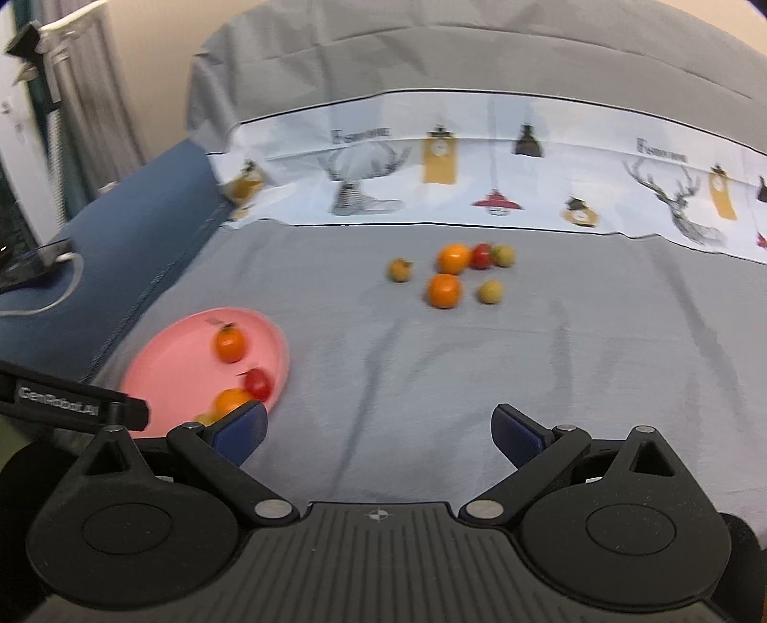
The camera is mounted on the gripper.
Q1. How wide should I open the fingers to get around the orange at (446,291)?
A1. ~38 mm

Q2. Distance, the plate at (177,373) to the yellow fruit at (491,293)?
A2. ~359 mm

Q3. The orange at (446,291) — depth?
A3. ~377 mm

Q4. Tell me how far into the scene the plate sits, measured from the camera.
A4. ~351 mm

